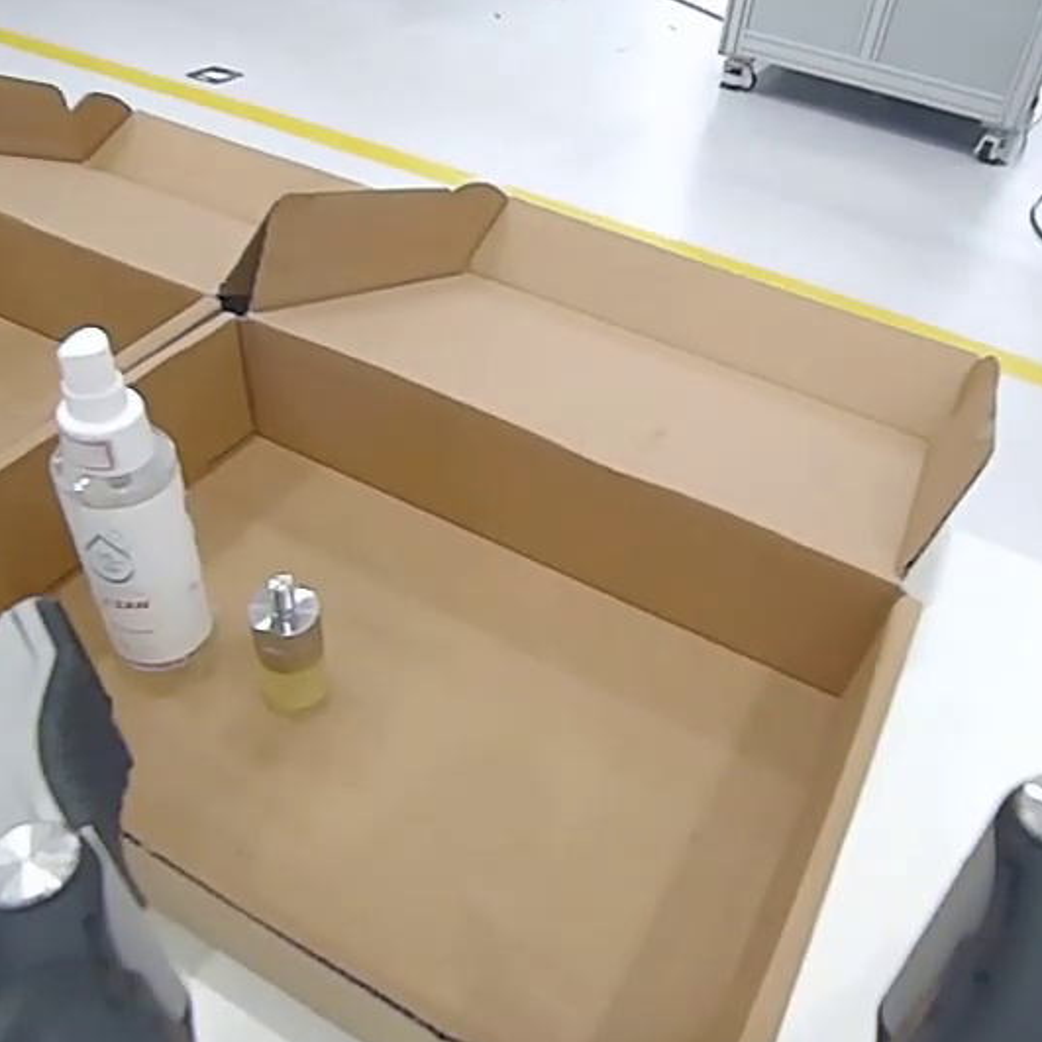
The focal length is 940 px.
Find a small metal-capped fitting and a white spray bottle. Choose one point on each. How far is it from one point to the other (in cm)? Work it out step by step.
Small metal-capped fitting: pixel (285, 648), depth: about 33.5 cm
White spray bottle: pixel (128, 522), depth: about 31.3 cm
Offset in the image plane: about 6.4 cm
Depth offset = 33.5 - 31.3 = 2.2 cm
Distance = sqrt(offset in the image plane^2 + depth offset^2) = sqrt(6.4^2 + 2.2^2) = 6.8 cm
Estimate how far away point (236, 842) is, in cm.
31.9
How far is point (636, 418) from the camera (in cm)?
43.4
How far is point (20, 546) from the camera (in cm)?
36.4
